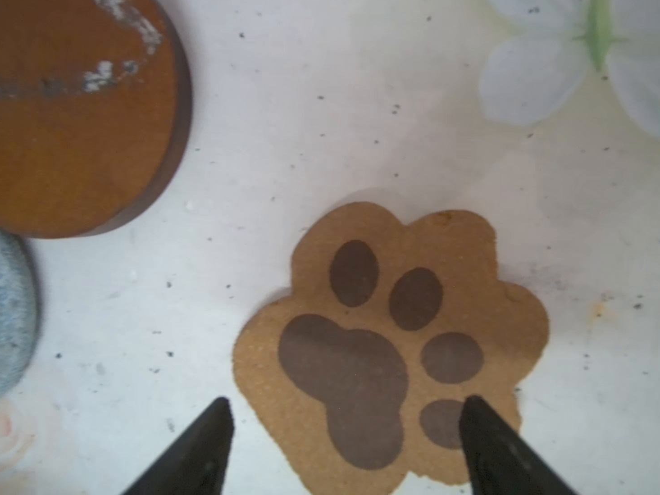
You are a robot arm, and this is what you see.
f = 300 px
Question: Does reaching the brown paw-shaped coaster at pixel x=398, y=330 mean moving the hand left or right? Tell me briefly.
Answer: Right!

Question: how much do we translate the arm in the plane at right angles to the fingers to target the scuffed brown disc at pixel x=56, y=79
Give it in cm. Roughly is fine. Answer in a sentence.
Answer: Move 11 cm to the left and 9 cm up.

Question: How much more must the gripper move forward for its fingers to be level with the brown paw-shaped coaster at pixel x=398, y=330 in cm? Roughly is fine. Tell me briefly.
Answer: Around 3 cm to go.

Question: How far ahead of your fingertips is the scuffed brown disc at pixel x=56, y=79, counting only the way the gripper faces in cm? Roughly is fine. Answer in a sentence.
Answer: That'd be 7 cm.

